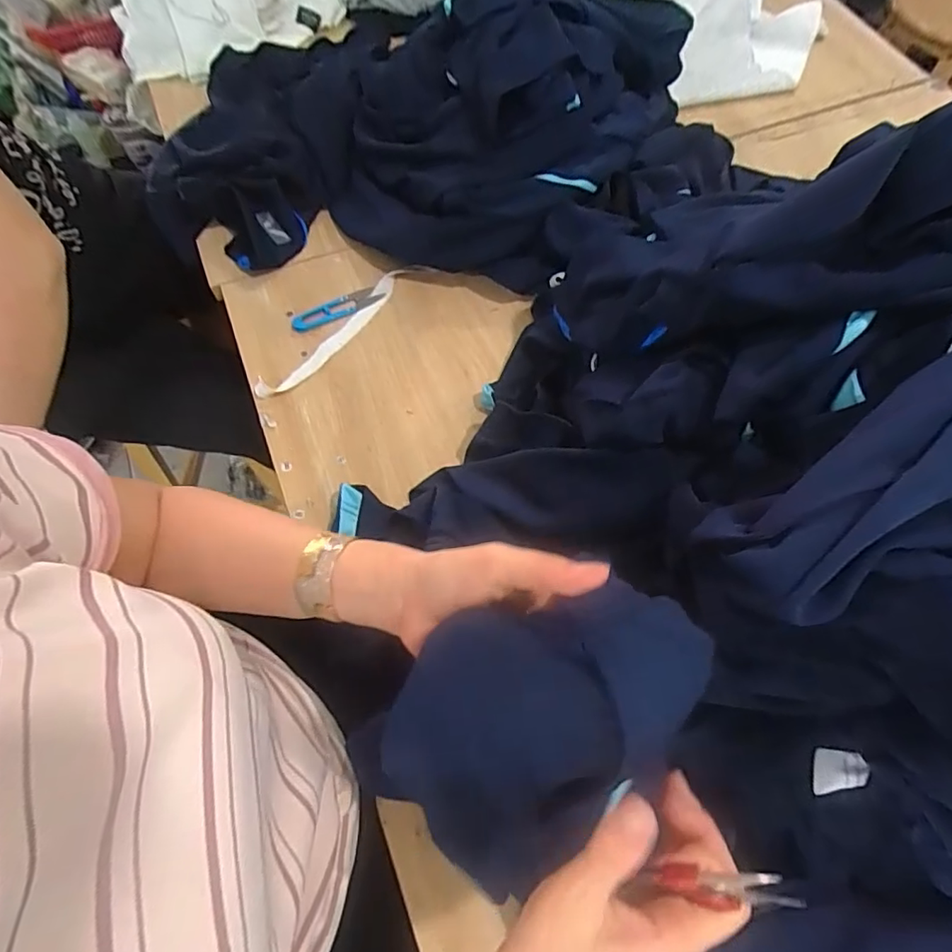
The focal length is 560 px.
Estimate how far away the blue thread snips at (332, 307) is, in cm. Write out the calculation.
Edges: (291, 326), (385, 292)
True size ~ 12.6 cm
Size in pixels = sqrt((385 - 291)**2 + (326 - 292)**2) = 100 px
Distance = focal length * true size / size in pixels = 560 * 12.6 / 100 = 70.6 cm
